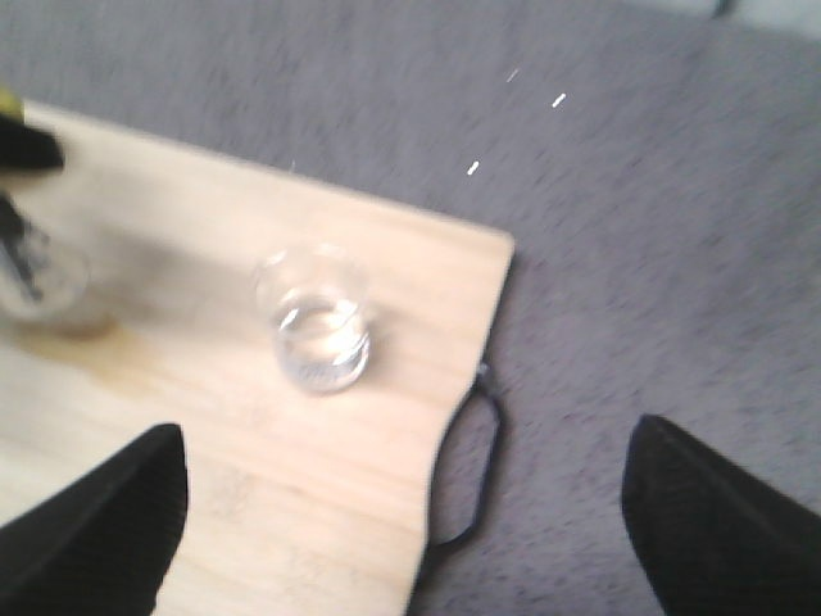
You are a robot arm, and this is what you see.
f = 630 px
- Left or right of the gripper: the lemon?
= left
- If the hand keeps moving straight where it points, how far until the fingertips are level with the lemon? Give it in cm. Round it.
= 27
